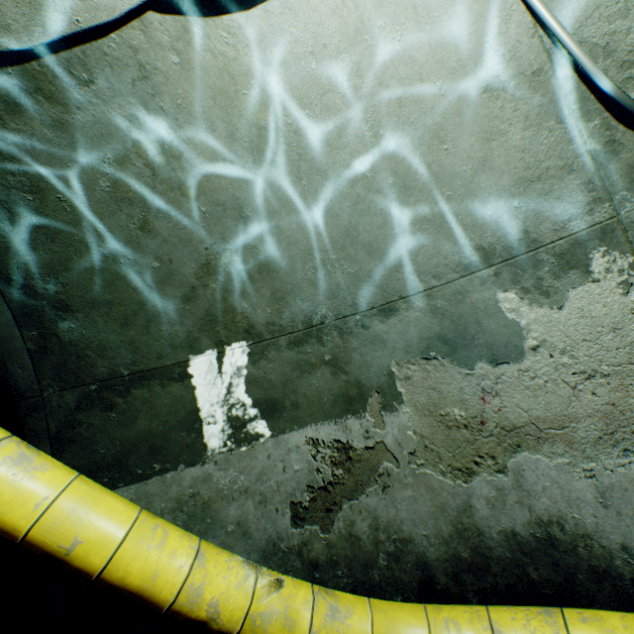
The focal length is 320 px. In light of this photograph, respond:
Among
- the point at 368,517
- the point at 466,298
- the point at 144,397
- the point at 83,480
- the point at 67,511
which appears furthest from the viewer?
the point at 144,397

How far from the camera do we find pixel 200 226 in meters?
2.72

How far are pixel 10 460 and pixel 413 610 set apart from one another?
9.61 ft

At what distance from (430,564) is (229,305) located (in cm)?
286

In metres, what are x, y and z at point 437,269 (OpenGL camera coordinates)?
(1.01, 0.40, -2.67)

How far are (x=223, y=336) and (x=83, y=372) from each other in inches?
50.9

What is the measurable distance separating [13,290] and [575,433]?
14.7 feet

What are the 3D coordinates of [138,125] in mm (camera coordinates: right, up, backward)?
(-1218, 1306, -2160)

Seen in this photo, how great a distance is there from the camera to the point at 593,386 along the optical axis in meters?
2.19

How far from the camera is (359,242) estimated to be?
109 inches

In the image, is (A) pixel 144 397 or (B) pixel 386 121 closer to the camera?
(B) pixel 386 121

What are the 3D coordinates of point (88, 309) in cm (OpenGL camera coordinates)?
(-204, 7, -284)

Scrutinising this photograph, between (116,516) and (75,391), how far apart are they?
140 cm

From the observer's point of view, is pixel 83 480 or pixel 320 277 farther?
pixel 320 277

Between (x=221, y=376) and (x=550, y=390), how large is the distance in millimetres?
2765

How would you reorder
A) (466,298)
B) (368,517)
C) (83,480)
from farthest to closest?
(368,517) > (466,298) > (83,480)

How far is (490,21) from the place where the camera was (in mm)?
1753

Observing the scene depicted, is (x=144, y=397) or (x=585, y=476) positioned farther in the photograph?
(x=144, y=397)

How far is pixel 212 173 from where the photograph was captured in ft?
8.13

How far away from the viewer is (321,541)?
287 centimetres

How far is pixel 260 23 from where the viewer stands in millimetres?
1818

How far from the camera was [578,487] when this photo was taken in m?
2.25

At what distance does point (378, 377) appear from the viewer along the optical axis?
2926 millimetres
